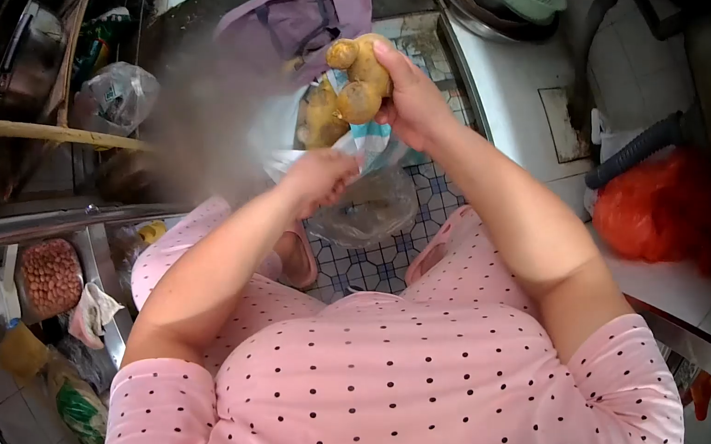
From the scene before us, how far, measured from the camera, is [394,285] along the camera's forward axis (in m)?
0.739

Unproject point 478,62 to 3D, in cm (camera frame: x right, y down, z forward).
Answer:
(29.9, -39.4, 57.5)

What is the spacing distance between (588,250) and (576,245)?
1.5 centimetres

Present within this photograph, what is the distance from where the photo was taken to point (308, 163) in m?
0.337

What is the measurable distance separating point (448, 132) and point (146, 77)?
24.59 inches

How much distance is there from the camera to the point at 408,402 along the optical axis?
144 mm

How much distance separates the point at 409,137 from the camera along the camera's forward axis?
292 mm

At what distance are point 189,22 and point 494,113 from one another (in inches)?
34.67

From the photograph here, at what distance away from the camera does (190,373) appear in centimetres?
17.2

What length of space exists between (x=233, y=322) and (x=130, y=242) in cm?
44.5

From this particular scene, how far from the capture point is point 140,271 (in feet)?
0.953

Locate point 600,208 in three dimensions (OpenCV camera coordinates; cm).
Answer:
(43.1, -3.0, 36.6)

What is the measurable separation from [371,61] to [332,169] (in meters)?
0.141

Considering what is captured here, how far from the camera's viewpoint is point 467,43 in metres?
0.569

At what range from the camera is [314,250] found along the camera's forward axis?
73.7 cm

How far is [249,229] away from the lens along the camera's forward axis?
281 millimetres

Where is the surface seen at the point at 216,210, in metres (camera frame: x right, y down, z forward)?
(-0.237, -0.021, 0.448)
